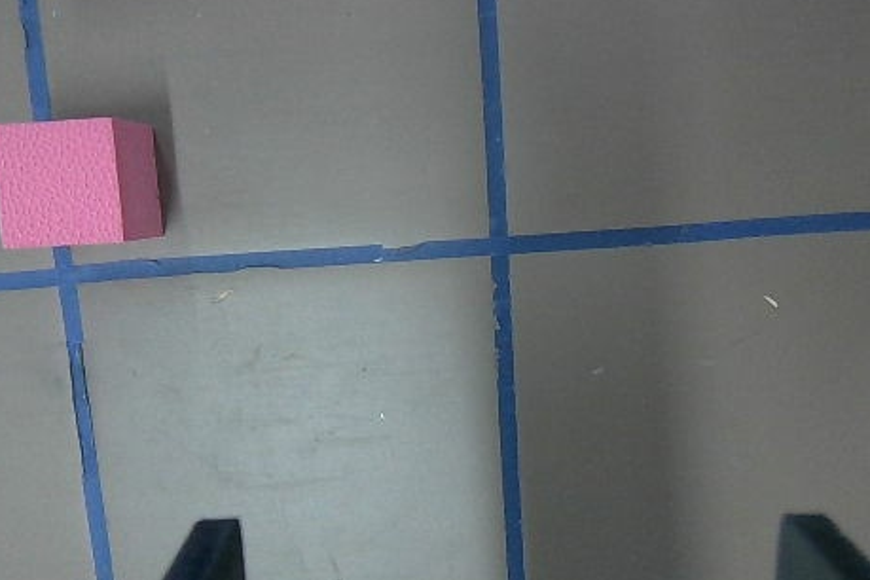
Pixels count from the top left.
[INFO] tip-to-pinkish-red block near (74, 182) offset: Left 19.4 centimetres, up 4.7 centimetres, forward 27.3 centimetres.
